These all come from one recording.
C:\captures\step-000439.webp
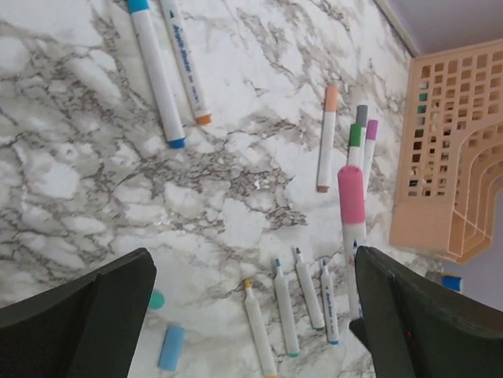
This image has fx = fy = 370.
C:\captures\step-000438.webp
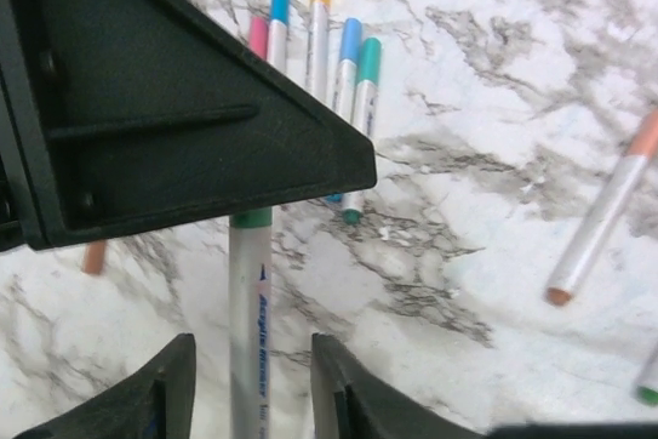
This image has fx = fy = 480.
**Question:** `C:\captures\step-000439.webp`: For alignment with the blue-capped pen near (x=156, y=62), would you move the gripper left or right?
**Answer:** Left

